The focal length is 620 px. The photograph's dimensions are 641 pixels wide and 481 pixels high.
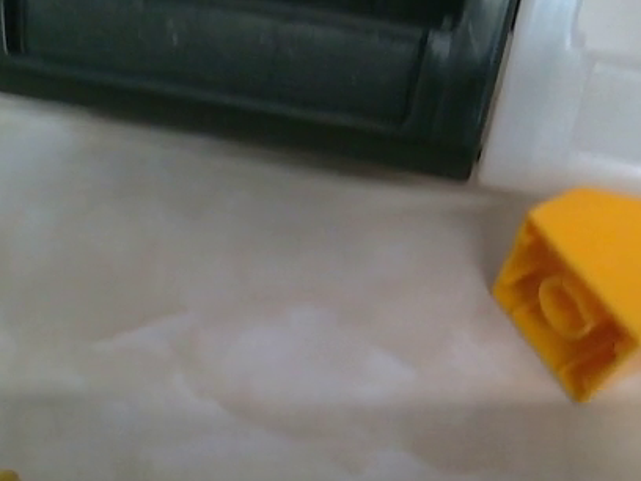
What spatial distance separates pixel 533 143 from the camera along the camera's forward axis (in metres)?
0.121

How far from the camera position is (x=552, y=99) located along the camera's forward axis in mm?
119

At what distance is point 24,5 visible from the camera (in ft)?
0.461

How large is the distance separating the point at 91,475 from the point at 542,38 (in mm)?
122

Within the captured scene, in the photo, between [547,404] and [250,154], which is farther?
[250,154]

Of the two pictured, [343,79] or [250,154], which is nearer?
[343,79]

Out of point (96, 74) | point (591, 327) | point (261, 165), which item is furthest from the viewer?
point (261, 165)

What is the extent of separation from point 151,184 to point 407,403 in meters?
0.086

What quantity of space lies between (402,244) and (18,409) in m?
0.094

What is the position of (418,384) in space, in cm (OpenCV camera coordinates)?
(2.1, 3.1, 13.0)

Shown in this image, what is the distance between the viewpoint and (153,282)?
0.146 metres

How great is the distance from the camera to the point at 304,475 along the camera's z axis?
0.393ft

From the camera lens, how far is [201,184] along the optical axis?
0.533 ft

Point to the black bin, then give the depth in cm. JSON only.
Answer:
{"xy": [231, 41], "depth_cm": 13.3}

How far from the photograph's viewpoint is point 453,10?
12.0cm

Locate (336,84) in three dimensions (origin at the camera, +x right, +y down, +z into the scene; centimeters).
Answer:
(0.3, -3.2, 12.9)

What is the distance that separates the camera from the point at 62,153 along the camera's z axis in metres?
0.170

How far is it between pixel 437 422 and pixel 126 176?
101 mm
